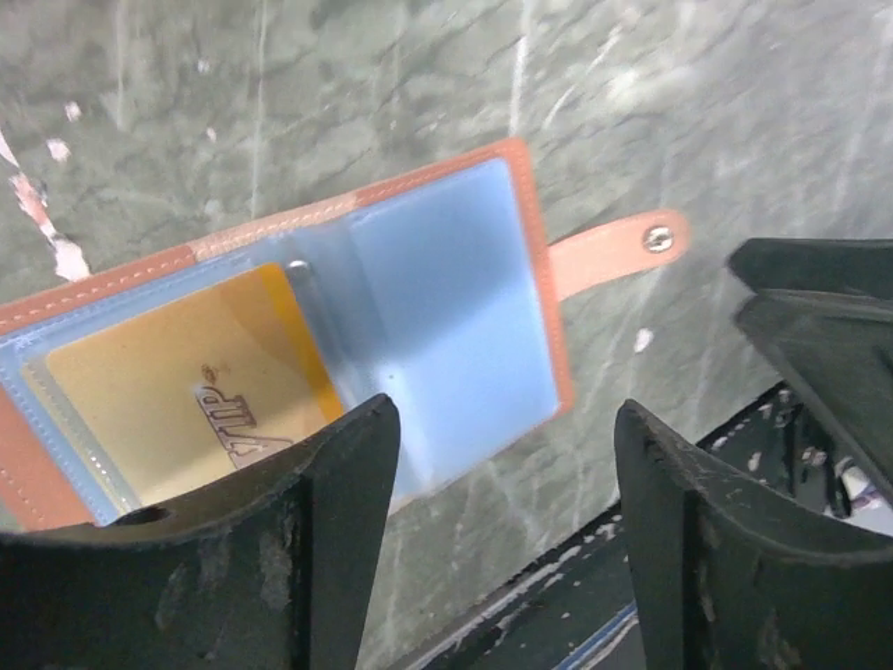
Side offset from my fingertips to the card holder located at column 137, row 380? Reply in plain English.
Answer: Should be 89 mm left.
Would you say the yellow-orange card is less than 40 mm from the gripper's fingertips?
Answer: no
